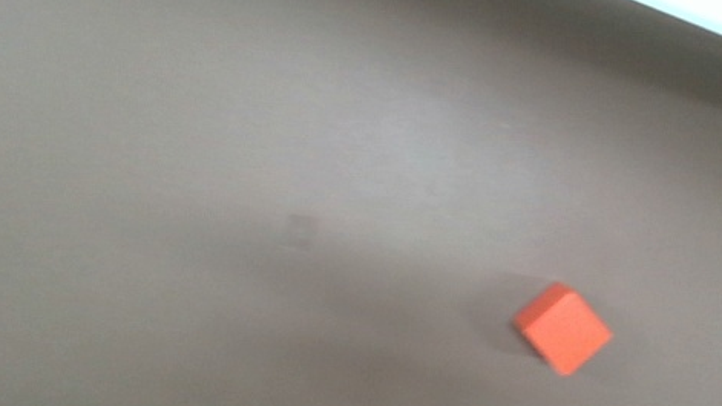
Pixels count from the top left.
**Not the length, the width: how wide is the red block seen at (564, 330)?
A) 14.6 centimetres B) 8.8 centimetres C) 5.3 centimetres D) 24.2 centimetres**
C

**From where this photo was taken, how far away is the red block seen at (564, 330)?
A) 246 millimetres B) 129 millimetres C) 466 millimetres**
C

